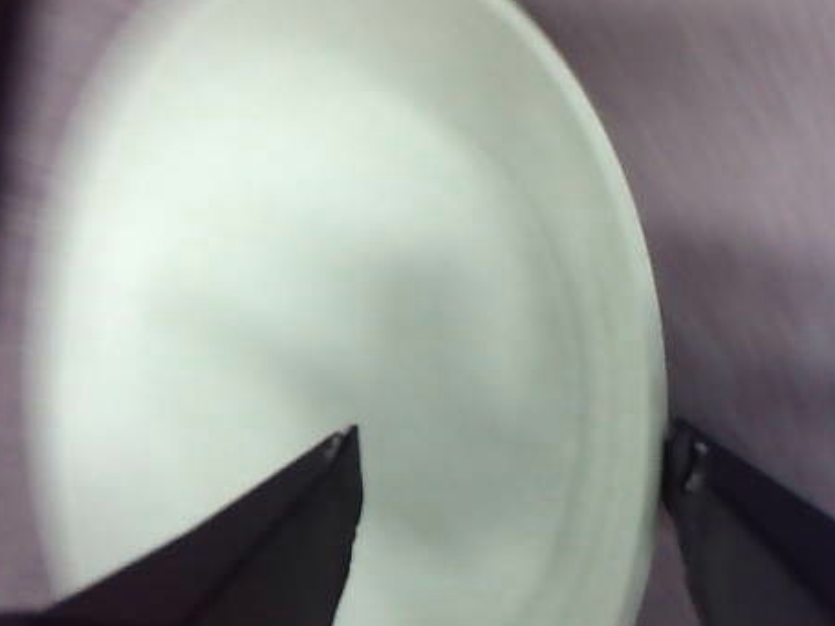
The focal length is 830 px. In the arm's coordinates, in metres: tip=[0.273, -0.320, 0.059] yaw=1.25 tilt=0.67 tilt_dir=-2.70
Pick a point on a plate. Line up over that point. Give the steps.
Plate: at (345, 207)
Where the gripper would land: (605, 435)
Error right in the picture ≈ -0.069 m
Error up in the picture ≈ 0.053 m
Picture right, in the arm's axes = (cos(yaw), sin(yaw)) = (cos(1.25), sin(1.25)) = (0.315, 0.949)
Picture up, in the arm's axes = (-sin(yaw), cos(yaw)) = (-0.949, 0.315)
Move = error right * picture right + error up * picture up = -0.069 * (0.315, 0.949) + 0.053 * (-0.949, 0.315) = (-0.072, -0.049) m
New position = tip + move = (0.273, -0.320) + (-0.072, -0.049) = (0.201, -0.369) m
Length of the move = sqrt((-0.072)^2 + (-0.049)^2) = 0.087 m
Lined up before moving (within 0.02 m)? 0.087 >= 0.02, so no
